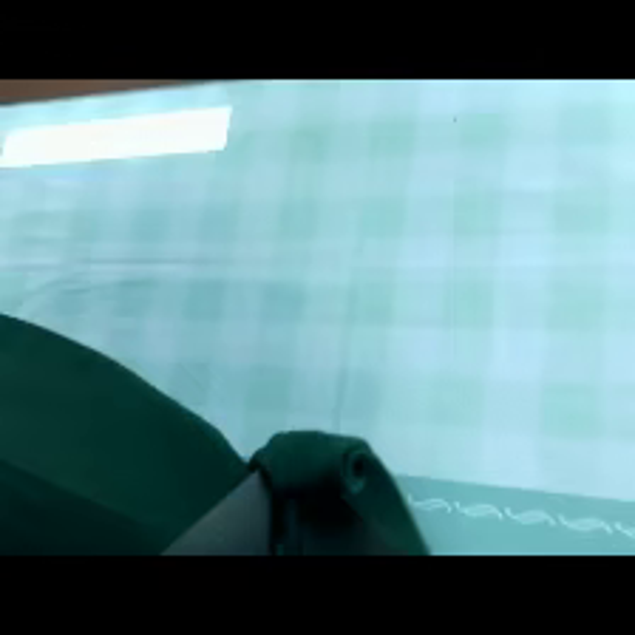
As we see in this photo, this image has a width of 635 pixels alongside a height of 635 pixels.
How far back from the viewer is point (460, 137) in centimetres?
55.5

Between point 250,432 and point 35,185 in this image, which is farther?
point 35,185

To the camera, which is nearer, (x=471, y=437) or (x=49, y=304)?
(x=471, y=437)

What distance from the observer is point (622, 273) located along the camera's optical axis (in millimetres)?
481

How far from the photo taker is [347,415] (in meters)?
0.528

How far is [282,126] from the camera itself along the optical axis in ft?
2.051

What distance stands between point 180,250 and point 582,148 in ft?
1.177

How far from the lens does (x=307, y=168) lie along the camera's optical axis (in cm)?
60.3

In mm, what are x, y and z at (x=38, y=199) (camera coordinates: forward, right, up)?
(714, -260, 169)

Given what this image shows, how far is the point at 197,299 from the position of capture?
1.991 feet

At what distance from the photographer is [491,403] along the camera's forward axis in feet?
1.609

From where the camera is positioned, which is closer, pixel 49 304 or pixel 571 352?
pixel 571 352

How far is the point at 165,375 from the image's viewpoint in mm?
597

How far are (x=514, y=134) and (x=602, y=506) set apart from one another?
301 millimetres

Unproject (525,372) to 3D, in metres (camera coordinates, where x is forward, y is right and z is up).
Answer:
(0.487, 0.187, -0.015)

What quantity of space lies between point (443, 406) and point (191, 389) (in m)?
0.221

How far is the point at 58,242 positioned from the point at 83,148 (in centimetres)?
11.0

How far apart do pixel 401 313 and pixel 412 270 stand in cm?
3.8

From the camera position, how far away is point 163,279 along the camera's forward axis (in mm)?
626

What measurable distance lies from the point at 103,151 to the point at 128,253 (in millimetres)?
132

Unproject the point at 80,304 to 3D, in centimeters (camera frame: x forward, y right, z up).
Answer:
(65.3, -19.6, 4.9)
